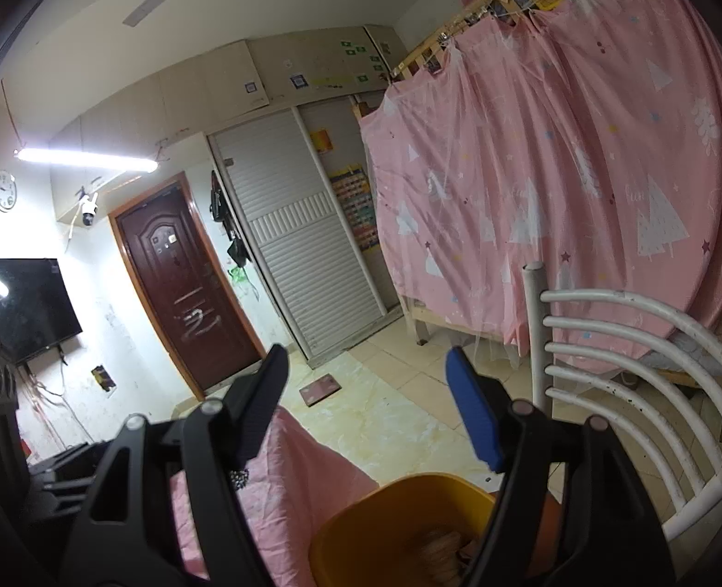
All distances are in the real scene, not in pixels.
**Question:** Determine the distance from pixel (175,74) to pixel (148,288).
**Answer:** 1.98 m

**Question:** Find the real distance, not the image one, between pixel (409,261) and pixel (297,300).
**Answer:** 0.96 m

**Question:** how far away is pixel (198,217) from the camera in this shot
**Answer:** 2.27 m

